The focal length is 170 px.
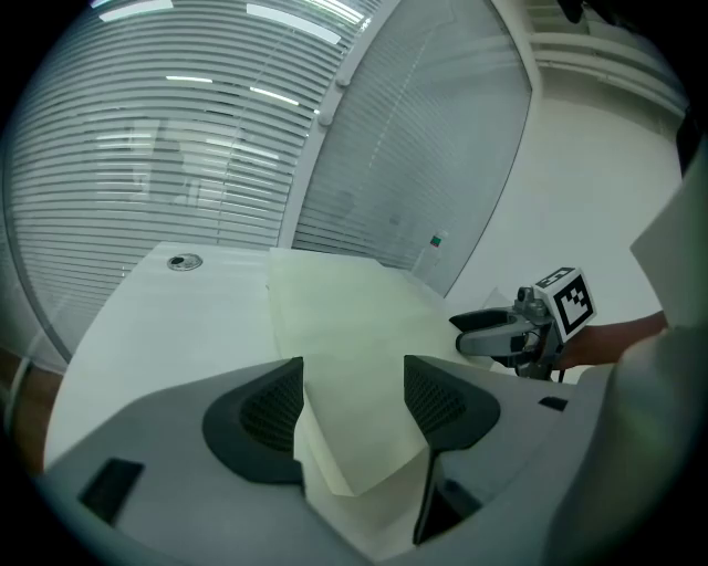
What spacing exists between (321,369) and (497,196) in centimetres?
132.9

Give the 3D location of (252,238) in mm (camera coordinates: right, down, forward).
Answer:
(-257, -104, 380)

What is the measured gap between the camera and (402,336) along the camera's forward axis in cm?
14.1

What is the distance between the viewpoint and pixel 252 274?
290mm

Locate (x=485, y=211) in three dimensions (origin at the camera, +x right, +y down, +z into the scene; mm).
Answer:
(799, -414, 833)

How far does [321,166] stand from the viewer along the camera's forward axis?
0.363 meters

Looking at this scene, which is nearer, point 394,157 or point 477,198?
point 394,157

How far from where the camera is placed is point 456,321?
0.805ft

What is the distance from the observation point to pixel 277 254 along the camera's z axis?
0.663 ft

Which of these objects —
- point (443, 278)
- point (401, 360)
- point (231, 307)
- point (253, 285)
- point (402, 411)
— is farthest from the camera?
point (443, 278)

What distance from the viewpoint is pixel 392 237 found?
1.956ft

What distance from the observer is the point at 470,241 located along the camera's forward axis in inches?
36.15

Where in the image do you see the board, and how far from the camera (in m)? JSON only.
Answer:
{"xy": [343, 322], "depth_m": 0.138}

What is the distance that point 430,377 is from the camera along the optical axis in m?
0.065

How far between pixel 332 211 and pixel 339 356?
41.2cm

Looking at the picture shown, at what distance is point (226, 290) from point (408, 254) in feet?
2.121

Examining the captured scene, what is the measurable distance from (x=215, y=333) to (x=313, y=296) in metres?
0.140

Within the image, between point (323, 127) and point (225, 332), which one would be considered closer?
point (225, 332)
